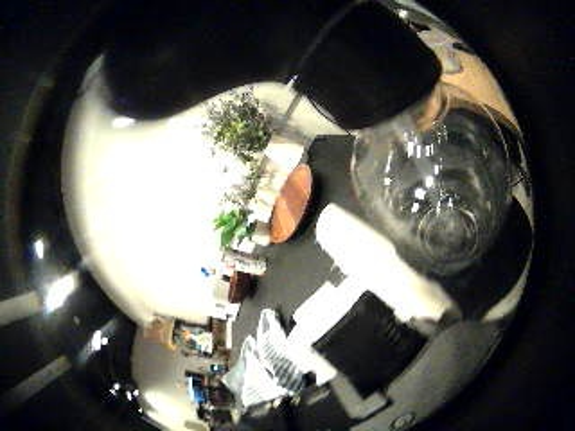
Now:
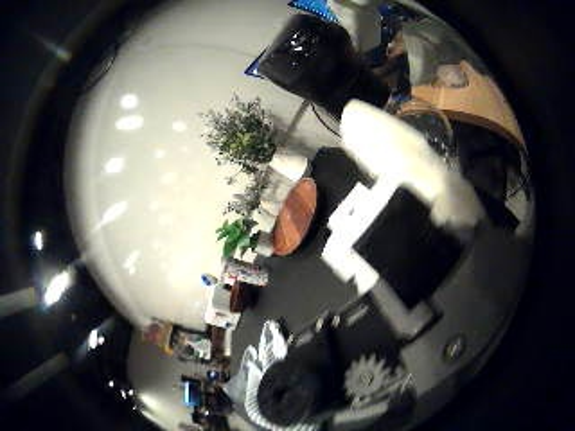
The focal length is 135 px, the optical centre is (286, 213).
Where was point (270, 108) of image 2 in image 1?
[264, 97]
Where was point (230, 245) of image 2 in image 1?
[227, 234]
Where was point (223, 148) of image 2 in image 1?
[218, 137]
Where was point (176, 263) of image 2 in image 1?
[176, 256]
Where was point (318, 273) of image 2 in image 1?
[313, 260]
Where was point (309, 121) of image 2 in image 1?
[306, 109]
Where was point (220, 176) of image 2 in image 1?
[215, 166]
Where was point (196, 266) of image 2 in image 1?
[195, 259]
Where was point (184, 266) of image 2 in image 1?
[183, 259]
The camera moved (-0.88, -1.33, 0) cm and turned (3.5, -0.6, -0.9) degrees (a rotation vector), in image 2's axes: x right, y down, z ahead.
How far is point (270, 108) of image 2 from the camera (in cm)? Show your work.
Same point in image 1: (264, 97)
Lens distortion: too large to triangulate
Depth by eye ≈ 48.3 cm
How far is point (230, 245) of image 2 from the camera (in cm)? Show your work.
Same point in image 1: (227, 234)
Lens distortion: small
With the camera's turn undone = (227, 234) rotated by (-3.5, 0.6, 0.9) degrees = (228, 241)
Disparity in y = 241 - 245 = -4 px, too small to triangulate
Depth by eye ≈ 45.8 cm
